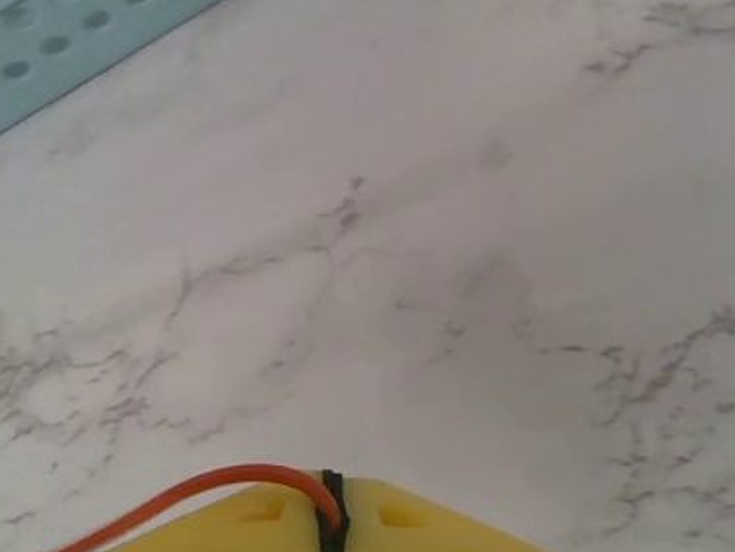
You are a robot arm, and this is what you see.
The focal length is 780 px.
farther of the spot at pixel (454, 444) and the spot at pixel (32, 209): The spot at pixel (32, 209)
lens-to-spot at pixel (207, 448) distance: 8 inches
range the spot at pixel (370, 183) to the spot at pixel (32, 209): 4 inches
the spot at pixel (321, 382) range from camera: 8 inches
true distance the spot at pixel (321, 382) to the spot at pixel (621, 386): 3 inches
